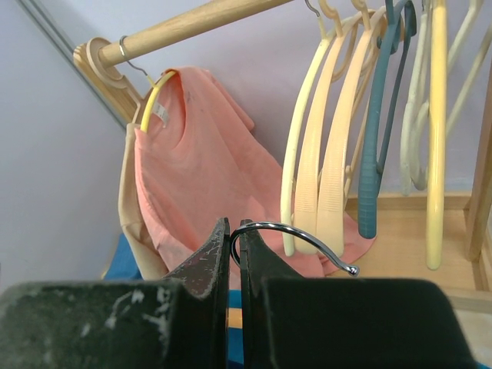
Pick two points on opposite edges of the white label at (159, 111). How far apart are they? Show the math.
Actual size ≈ 3.2 cm
Endpoints: (155, 105), (167, 121)
Size in the image = √((167 - 155)² + (121 - 105)²) = 20 px
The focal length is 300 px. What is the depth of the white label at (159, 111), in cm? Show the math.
Distance = focal length · actual size / size in the image = 300 · 3.2 / 20 = 48.0 cm
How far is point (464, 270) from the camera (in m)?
0.57
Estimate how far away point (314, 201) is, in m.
0.28
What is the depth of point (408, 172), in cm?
23.4
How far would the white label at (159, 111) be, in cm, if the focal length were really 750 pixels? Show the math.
Distance = focal length · actual size / size in the image = 750 · 3.2 / 20 = 120.0 cm
